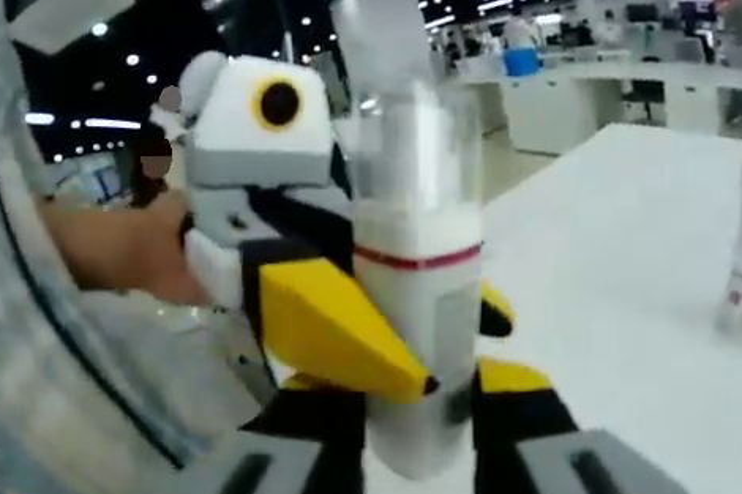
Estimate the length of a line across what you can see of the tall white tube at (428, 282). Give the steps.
Actual size ≈ 3.2 cm
Edges: (360, 282), (479, 282)
Size in the image = 479 - 360 = 119 px
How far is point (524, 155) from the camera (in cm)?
295.7
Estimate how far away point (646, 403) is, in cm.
21.7
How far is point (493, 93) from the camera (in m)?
3.64
